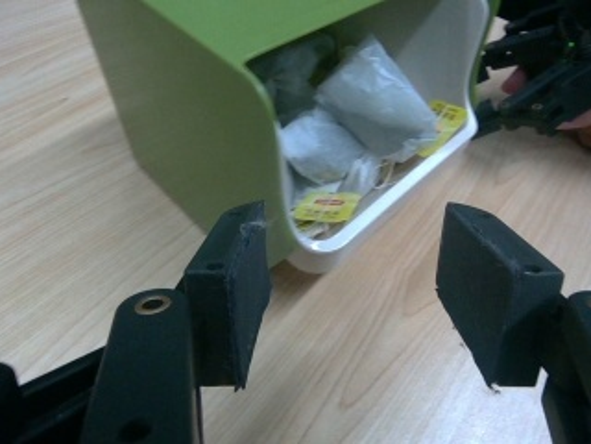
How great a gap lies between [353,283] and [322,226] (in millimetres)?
51

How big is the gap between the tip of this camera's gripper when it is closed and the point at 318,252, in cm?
4.6

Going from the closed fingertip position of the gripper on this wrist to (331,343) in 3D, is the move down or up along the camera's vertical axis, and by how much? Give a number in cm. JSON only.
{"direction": "down", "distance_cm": 5.4}

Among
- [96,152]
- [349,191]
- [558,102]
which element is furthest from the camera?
[96,152]

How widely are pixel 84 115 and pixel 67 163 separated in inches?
1.87

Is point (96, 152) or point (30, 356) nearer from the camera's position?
point (30, 356)

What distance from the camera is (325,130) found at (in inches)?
7.66

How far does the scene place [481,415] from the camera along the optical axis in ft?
0.587

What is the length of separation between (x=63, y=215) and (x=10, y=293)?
51mm

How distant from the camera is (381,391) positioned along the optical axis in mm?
185

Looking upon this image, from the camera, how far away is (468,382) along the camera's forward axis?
0.188 metres

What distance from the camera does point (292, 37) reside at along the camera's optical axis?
127mm

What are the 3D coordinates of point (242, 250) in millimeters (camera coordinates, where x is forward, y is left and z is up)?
(82, 11, -6)

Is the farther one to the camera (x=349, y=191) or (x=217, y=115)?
(x=349, y=191)

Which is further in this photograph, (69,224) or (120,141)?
(120,141)

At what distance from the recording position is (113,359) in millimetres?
58

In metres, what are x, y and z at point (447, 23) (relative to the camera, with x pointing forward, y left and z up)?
(0.196, -0.077, 0.100)

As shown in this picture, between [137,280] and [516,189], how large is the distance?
0.245m

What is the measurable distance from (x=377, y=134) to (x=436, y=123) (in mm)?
28

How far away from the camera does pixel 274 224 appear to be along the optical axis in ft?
0.510

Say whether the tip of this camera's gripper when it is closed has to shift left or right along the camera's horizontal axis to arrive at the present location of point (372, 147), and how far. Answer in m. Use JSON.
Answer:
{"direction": "right", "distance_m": 0.023}

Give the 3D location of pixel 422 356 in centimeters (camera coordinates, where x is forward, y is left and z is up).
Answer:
(19.6, -6.3, -6.7)

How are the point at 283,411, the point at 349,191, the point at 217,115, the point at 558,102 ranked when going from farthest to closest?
the point at 558,102 → the point at 349,191 → the point at 283,411 → the point at 217,115

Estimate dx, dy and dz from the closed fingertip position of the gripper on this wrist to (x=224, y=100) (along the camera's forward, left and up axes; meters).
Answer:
(0.019, 0.039, 0.046)

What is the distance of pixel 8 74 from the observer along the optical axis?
1.026 feet

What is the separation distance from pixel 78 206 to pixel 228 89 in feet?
0.531

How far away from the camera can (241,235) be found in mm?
86
